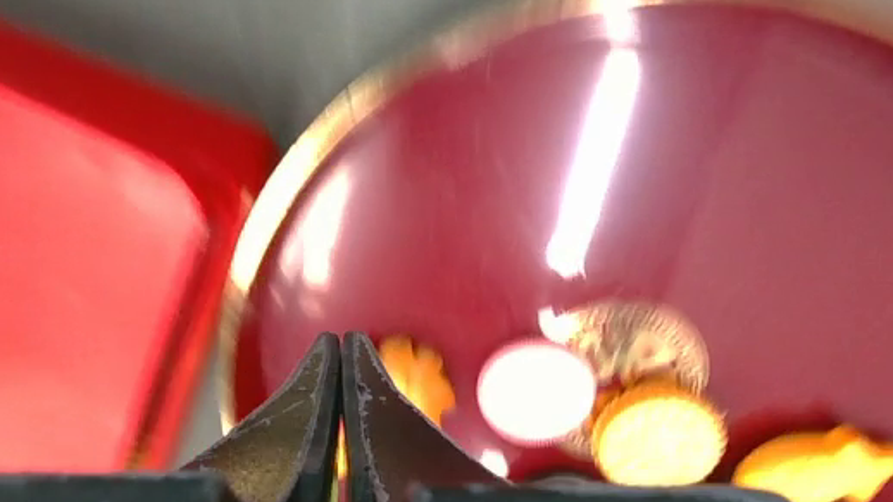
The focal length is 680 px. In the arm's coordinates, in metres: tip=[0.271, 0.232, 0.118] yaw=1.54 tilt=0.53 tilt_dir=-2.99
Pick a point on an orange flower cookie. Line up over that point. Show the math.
Orange flower cookie: pixel (659, 437)
Spot straight below the gripper: (374, 210)
Gap right in the image ≈ 0.113 m
Gap up in the image ≈ -0.083 m
Image right, in the arm's axes = (cos(yaw), sin(yaw)) = (cos(1.54), sin(1.54)) = (0.031, 1.000)
Image up, in the arm's axes = (-sin(yaw), cos(yaw)) = (-1.000, 0.031)
Move = gap right × image right + gap up × image up = 0.113 × (0.031, 1.000) + (-0.083) × (-1.000, 0.031) = (0.087, 0.110) m
New position = tip + move = (0.271, 0.232) + (0.087, 0.110) = (0.358, 0.342) m
Distance to move = √(0.087² + 0.110²) = 0.140 m
Lined up to begin with (within 0.02 m)? 0.140 ≥ 0.02, so no
